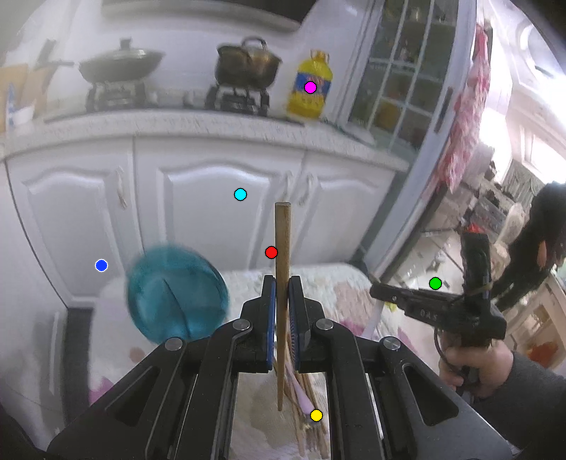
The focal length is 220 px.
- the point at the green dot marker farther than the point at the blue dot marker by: 95 cm.
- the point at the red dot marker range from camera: 79 cm.
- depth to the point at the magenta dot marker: 82 cm.
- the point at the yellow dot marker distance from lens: 22 cm.
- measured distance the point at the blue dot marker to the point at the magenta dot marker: 108 cm.
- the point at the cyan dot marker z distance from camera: 59 cm.
